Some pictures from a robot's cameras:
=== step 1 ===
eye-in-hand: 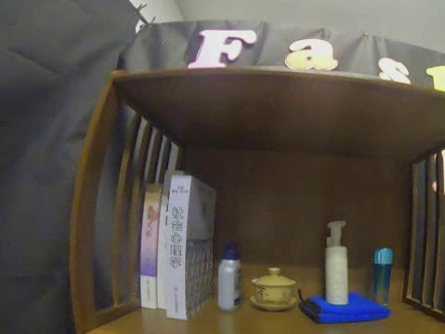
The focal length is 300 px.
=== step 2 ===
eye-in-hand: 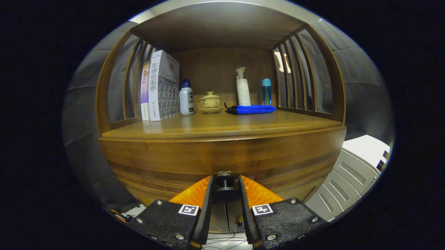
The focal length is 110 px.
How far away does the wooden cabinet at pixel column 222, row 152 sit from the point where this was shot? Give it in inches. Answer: 5.5in
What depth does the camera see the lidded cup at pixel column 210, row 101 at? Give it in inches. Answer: 13.8in
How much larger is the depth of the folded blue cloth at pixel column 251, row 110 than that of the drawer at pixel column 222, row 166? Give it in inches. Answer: 6.7in
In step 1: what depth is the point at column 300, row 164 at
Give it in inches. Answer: 26.1in
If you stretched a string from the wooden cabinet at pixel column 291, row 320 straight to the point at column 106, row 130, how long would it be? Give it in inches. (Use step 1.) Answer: 17.1in
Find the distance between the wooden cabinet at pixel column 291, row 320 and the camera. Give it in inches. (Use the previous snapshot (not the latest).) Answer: 16.5in
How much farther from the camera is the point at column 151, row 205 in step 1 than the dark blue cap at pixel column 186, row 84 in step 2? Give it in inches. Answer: 7.4in
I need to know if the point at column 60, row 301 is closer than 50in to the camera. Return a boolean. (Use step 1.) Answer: true
